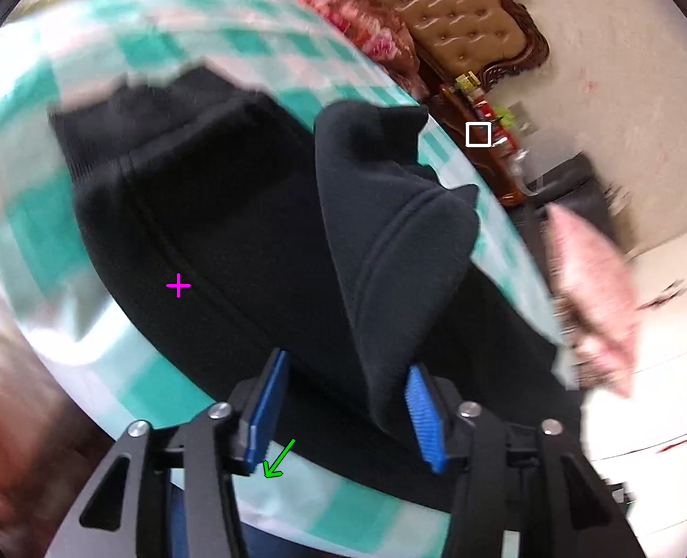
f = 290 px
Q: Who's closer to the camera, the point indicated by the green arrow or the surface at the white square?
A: For the point indicated by the green arrow versus the surface at the white square, closer to the camera is the point indicated by the green arrow.
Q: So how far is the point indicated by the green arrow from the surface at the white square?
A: From the point indicated by the green arrow to the surface at the white square it is 45.1 inches.
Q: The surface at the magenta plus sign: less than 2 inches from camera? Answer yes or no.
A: No
